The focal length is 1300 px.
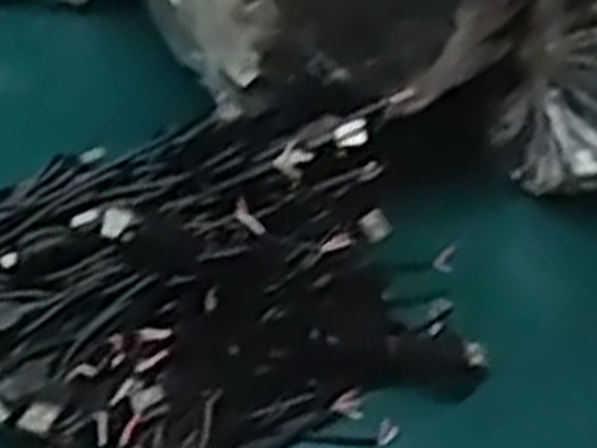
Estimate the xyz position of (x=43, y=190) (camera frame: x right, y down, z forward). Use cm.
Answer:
(-11.5, -1.5, 58.3)

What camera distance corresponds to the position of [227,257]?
55.9cm

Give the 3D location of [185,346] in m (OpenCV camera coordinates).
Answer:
(-0.047, 0.051, 0.535)

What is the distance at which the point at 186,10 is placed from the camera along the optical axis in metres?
0.564

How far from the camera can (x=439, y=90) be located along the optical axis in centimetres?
66.5

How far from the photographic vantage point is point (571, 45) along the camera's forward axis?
0.643m

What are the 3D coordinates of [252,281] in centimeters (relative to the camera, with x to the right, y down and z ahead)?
(-2.0, 2.5, 55.8)

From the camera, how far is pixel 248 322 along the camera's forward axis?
1.806 feet

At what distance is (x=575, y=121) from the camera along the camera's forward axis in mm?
639

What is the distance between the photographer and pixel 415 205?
0.625m

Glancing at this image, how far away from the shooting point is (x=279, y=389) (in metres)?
0.541

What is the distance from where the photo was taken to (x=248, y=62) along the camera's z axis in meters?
0.554

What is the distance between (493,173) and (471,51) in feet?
0.207
